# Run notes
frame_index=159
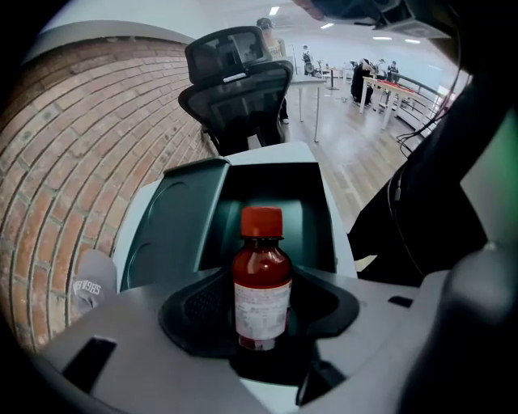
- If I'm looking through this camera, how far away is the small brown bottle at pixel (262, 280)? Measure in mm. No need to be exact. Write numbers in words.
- Sixty-nine millimetres.
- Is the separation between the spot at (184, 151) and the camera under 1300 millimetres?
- Yep.
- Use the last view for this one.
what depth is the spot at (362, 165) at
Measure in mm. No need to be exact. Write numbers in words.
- Nine hundred sixty-four millimetres.
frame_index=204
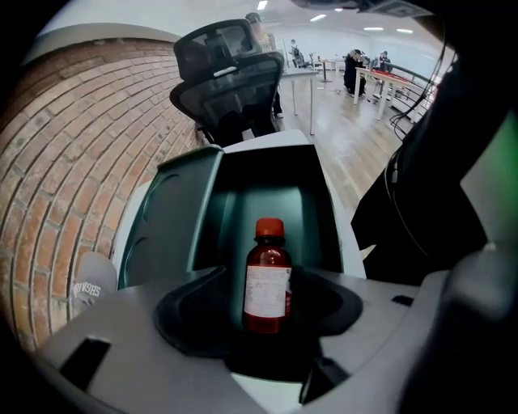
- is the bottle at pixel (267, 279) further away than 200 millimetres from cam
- Nope.
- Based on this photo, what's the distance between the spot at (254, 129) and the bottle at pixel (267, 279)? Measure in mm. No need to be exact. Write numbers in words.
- Seven hundred fifty-four millimetres.
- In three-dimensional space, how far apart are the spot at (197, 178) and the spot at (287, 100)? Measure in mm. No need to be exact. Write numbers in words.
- Two thousand eight hundred ten millimetres.
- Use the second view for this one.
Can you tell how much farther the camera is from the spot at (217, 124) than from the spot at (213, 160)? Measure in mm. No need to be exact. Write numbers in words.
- Four hundred twenty-eight millimetres.
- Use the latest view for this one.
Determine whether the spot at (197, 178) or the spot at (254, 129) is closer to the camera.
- The spot at (197, 178).
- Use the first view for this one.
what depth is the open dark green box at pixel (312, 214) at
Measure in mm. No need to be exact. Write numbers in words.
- One hundred sixty-eight millimetres.
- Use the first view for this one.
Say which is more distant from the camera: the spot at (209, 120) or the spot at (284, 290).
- The spot at (209, 120).
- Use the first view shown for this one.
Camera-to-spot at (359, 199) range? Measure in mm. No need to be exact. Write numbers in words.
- Eight hundred twenty-six millimetres.
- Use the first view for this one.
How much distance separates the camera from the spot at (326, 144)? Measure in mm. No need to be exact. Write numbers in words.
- One thousand two hundred twenty-four millimetres.
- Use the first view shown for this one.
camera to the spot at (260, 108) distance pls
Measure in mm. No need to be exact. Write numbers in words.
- Five hundred twenty millimetres.
